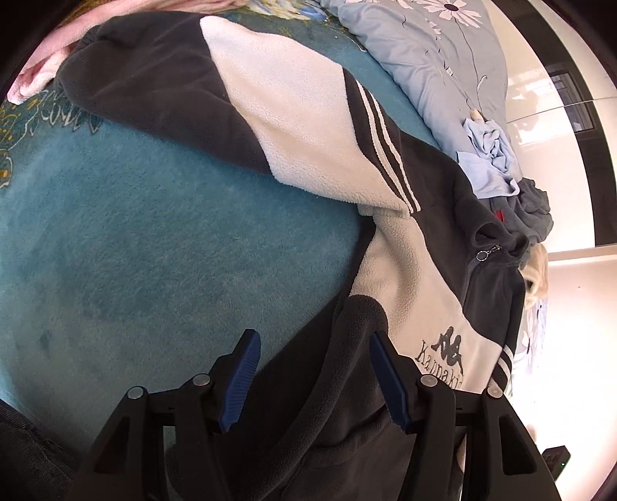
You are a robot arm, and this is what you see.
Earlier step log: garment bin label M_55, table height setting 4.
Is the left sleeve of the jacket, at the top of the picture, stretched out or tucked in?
The sleeve is stretched out across the bed.

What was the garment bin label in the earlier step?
M_55

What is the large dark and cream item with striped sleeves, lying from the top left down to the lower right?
A fleece jacket

What's the depth of the spot at pixel (149, 335) in this frame in inches? Return JSON.
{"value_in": 4.4}

Can you estimate how far the teal floral blanket located at (134, 238) is from the spot at pixel (502, 240) in inches? Return JSON.
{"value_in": 16.2}

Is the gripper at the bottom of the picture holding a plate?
No, it isn't.

